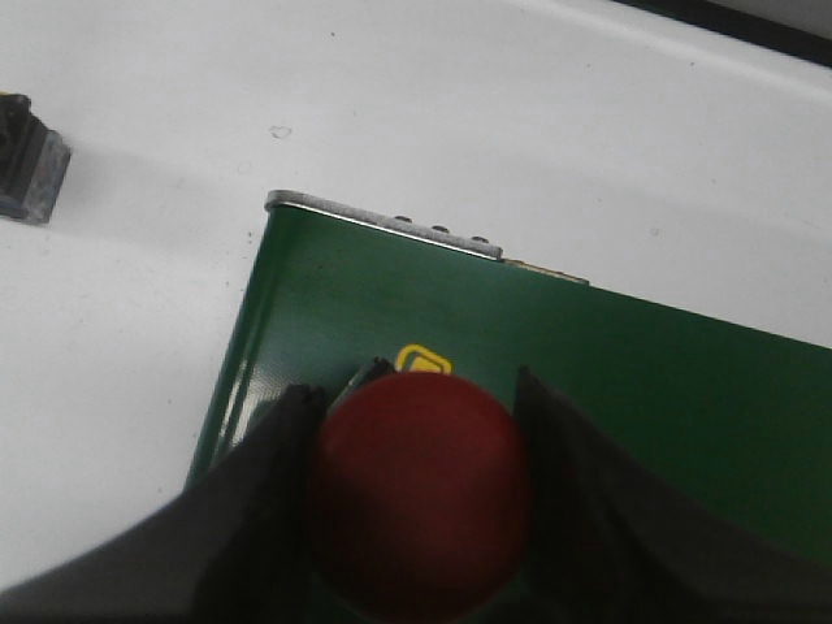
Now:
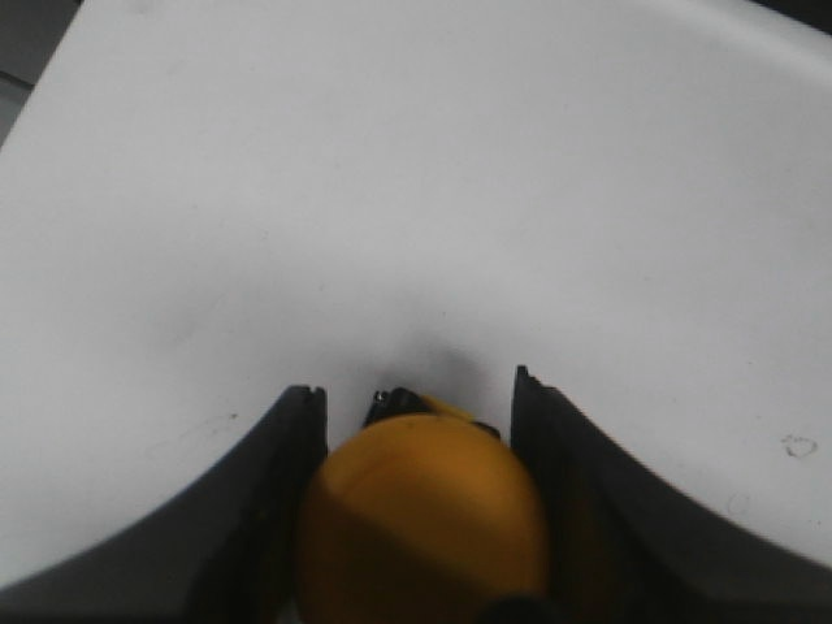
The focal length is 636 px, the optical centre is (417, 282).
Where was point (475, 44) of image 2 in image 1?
out of view
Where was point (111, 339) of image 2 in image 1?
out of view
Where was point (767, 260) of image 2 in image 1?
[254, 30]
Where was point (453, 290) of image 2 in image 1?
[45, 67]
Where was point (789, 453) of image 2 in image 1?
[274, 136]
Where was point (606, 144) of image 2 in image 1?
out of view
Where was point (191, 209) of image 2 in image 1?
out of view
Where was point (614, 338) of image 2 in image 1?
[158, 84]
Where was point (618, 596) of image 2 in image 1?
on the gripper
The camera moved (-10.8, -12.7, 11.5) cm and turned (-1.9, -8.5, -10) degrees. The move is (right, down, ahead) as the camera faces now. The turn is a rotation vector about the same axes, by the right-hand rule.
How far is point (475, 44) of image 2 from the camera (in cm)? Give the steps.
Same point in image 1: out of view, so can't triangulate
Depth ≈ 18.9 cm
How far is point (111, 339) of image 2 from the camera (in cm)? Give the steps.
Same point in image 1: out of view, so can't triangulate
Depth ≈ 17.1 cm
